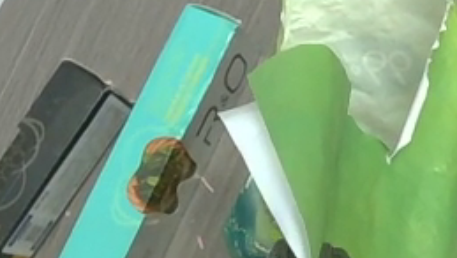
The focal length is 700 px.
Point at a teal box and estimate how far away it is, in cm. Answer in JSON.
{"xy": [198, 75], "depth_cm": 42.5}
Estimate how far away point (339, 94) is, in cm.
15.8
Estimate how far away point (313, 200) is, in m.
0.138
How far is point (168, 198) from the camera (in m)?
0.432
